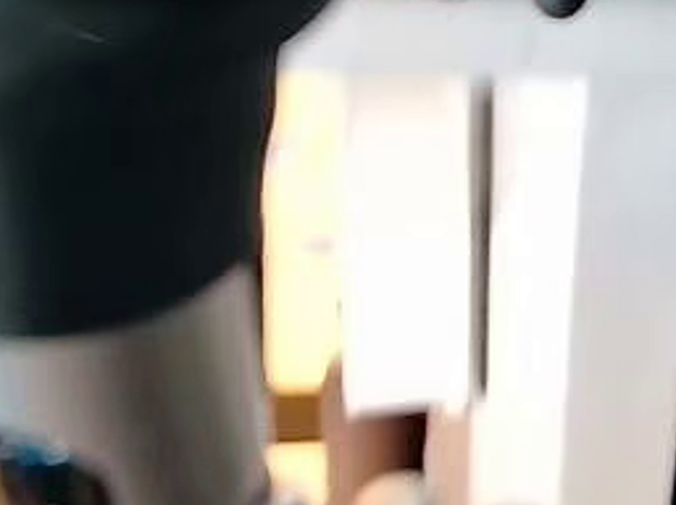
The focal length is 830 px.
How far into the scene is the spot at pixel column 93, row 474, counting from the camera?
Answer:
About 108mm.
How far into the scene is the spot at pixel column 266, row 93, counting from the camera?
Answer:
About 80mm.
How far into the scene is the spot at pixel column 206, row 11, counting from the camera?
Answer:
About 64mm.
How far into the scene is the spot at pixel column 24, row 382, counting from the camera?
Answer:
About 96mm.
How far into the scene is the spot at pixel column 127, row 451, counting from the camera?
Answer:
About 106mm.
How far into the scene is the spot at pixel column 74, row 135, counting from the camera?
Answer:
About 68mm.
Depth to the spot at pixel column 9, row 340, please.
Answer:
About 89mm.
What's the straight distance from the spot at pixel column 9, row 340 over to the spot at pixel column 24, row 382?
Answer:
About 8mm.
